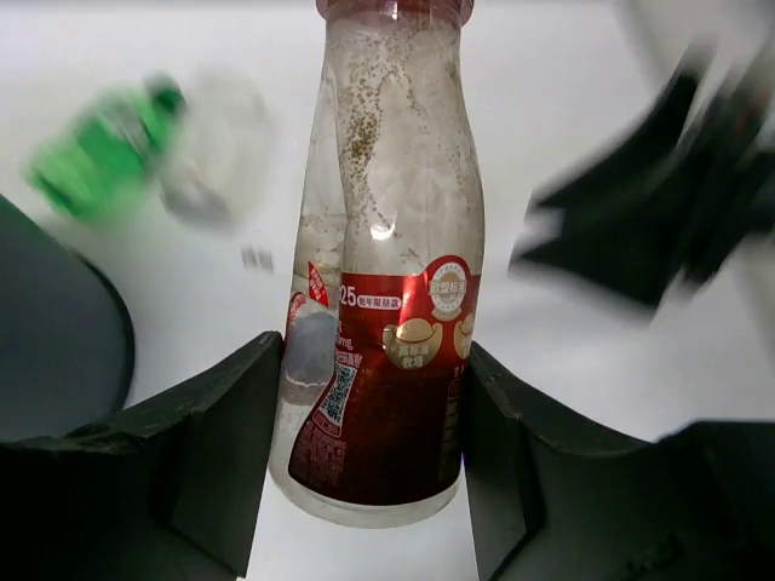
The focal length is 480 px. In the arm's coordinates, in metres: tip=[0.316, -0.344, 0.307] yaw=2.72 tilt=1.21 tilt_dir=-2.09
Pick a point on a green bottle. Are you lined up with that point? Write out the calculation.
Green bottle: at (95, 168)
Where the gripper would land, going straight down: (368, 348)
Gap right in the image ≈ -0.193 m
Gap up in the image ≈ 0.199 m
Image right, in the arm's axes = (cos(yaw), sin(yaw)) = (cos(2.72), sin(2.72)) = (-0.912, 0.409)
Image up, in the arm's axes = (-sin(yaw), cos(yaw)) = (-0.409, -0.912)
Move = gap right × image right + gap up × image up = -0.193 × (-0.912, 0.409) + 0.199 × (-0.409, -0.912) = (0.095, -0.260) m
New position = tip + move = (0.316, -0.344) + (0.095, -0.260) = (0.411, -0.604) m
Length of the move = √(0.095² + (-0.260)²) = 0.277 m
Lined up (within 0.02 m)? 0.277 ≥ 0.02, so no
